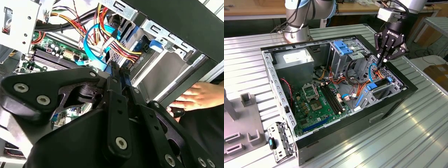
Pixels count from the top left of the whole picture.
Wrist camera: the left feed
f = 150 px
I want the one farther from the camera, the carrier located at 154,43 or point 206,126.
point 206,126

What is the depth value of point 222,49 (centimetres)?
17.8cm

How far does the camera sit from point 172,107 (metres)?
0.481m

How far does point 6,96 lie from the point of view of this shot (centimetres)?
6.2cm

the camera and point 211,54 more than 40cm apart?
no

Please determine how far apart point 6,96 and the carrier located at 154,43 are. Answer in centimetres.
16.3cm

